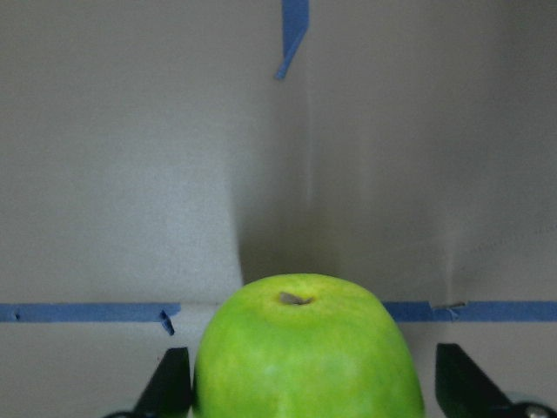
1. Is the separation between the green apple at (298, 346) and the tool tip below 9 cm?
yes
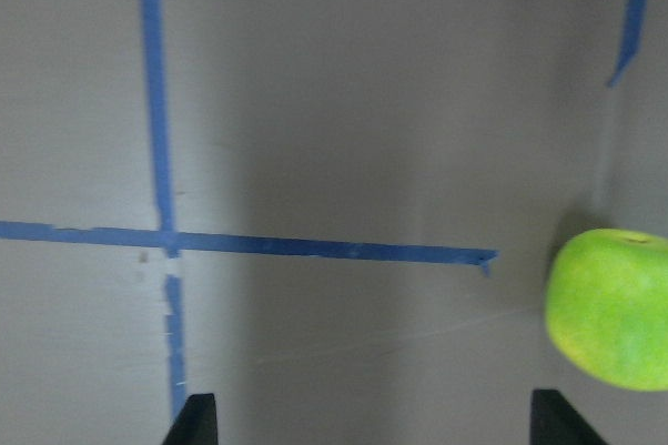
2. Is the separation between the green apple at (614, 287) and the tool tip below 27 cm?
yes
